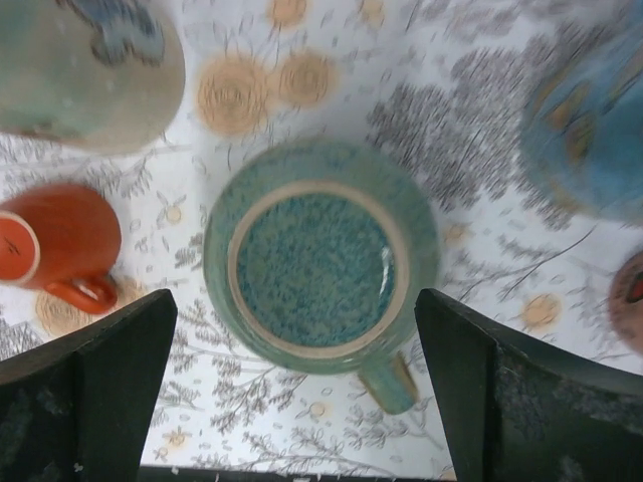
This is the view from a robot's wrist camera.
If the image were rotated 180 degrees in its own plane, which side of the teal mug seen at 319,271 would the small orange mug seen at 43,246 be on, right or left?
right
If the photo is flipped horizontally, on which side of the teal mug seen at 319,271 would the tall beige mug seen at 28,60 appear: left or right?
right
Treating the image as a 2D array with row 0 at the bottom, is the tall beige mug seen at 28,60 in a higher-numbered row than the small orange mug seen at 43,246?
yes
When the gripper slides sideways to push the small orange mug seen at 43,246, which side of the gripper leads, left or right, from the camera's view?
left
